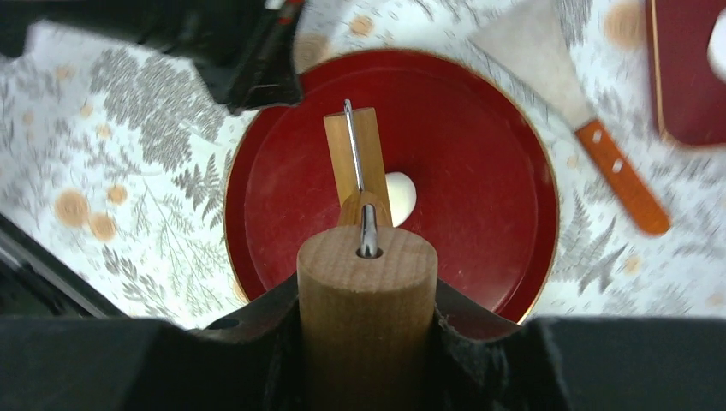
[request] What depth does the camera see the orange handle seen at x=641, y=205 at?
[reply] 31.7 cm
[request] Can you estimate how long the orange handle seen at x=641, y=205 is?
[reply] 11.3 cm
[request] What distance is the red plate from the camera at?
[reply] 34.3 cm
